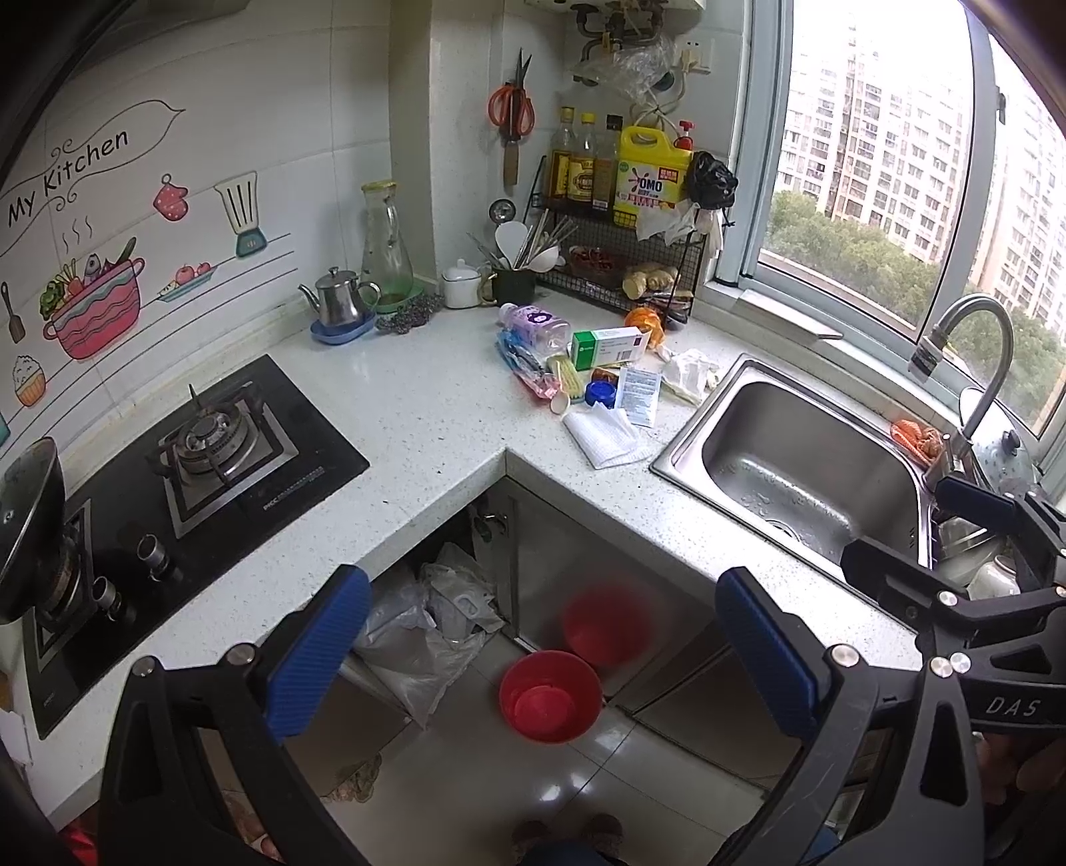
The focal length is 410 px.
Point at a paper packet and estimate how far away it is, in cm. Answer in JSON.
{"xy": [640, 397], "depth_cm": 54.8}
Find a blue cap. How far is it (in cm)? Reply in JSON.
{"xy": [601, 394], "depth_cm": 54.4}
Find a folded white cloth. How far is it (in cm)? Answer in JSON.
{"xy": [607, 440], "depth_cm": 49.0}
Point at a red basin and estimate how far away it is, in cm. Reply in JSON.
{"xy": [550, 697], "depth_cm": 89.3}
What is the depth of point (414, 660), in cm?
77.7
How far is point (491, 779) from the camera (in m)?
0.737
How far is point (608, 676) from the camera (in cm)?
74.8
